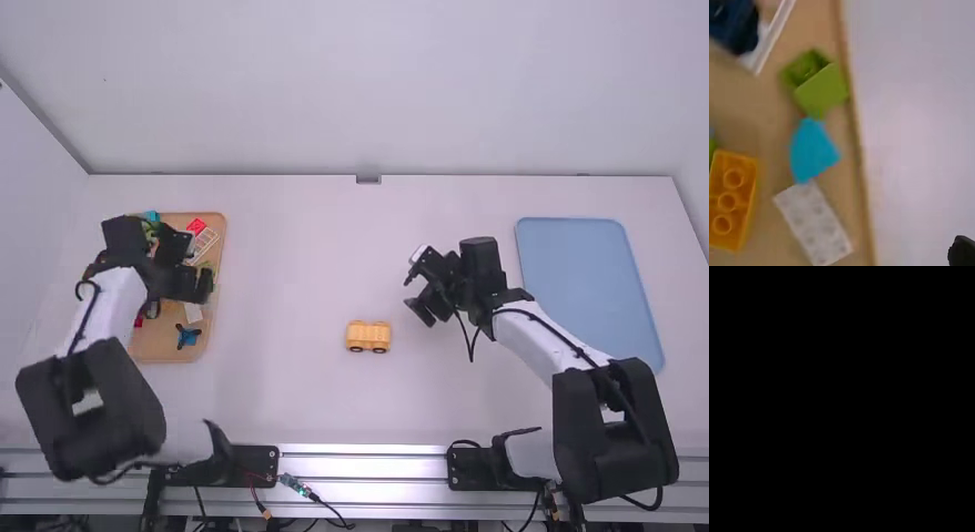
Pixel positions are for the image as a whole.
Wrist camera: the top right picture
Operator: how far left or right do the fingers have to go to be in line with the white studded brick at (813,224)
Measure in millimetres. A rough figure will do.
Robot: 8 millimeters to the left
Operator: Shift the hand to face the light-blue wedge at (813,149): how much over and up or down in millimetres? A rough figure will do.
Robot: 7 millimeters to the left / 6 millimeters up
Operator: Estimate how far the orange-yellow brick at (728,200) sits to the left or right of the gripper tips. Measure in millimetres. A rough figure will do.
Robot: 64 millimeters to the left
